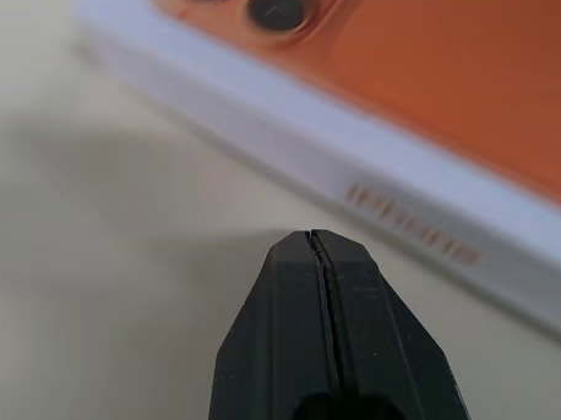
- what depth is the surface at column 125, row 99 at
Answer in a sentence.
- It's about 11.3 cm away.
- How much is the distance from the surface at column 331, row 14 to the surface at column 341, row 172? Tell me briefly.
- Somewhere around 3.2 cm.
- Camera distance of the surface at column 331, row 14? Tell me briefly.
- Depth: 9.6 cm.
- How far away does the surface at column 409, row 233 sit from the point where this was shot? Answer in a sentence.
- The camera is 9.5 cm from the surface at column 409, row 233.
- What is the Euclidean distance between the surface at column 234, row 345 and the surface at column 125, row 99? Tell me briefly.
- Roughly 7.2 cm in a straight line.
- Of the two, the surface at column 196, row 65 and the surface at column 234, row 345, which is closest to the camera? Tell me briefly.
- The surface at column 234, row 345.
